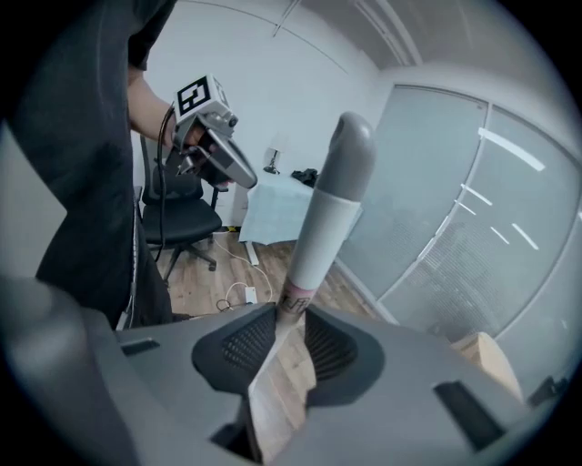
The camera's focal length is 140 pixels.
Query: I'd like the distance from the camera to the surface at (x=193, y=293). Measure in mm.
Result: 784 mm.
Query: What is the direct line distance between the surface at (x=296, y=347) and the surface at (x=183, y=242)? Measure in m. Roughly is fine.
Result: 0.96 m.
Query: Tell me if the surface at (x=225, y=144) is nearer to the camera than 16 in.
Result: Yes.
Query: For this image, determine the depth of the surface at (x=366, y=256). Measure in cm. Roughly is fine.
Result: 142 cm.
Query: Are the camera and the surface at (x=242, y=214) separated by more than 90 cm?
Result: Yes.
